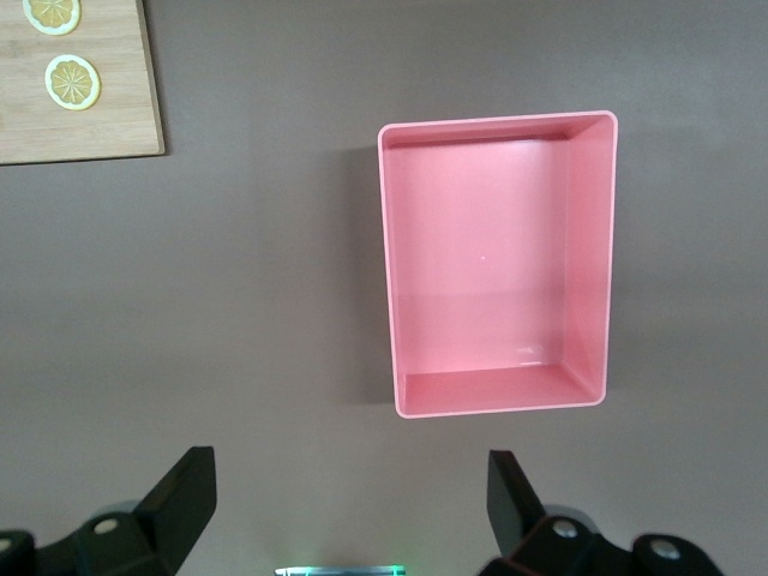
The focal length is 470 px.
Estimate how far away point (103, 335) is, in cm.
60.3
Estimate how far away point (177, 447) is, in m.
0.642
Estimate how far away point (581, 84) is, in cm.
54.1
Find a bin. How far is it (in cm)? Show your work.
Location: (499, 264)
Edge pixels: (386, 272), (613, 257)
Size in the image = sqrt((613 - 386)^2 + (272 - 257)^2) = 227 px
Physical size ≈ 25.8 cm
Distance = focal length * physical size / size in the image = 470 * 25.8 / 227 = 53.4 cm
